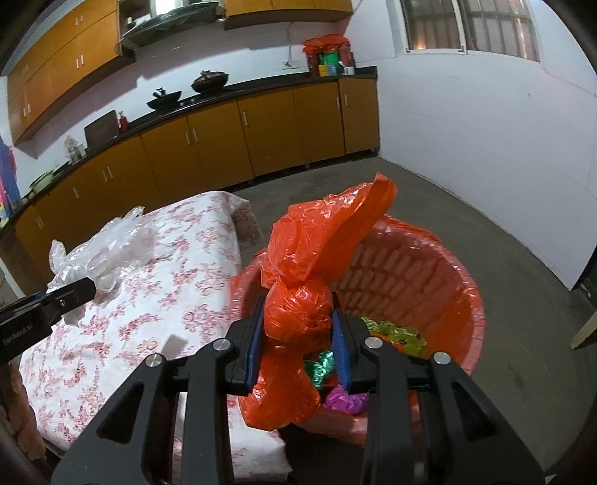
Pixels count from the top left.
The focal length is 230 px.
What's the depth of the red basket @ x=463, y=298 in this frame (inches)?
8.0 inches
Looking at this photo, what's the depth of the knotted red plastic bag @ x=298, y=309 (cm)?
9.5 centimetres
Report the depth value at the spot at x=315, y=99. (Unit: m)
1.509 metres
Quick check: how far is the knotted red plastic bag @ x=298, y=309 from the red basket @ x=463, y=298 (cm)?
21.6 centimetres
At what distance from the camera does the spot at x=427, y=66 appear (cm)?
99.4 centimetres
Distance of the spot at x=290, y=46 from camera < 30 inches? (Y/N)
N
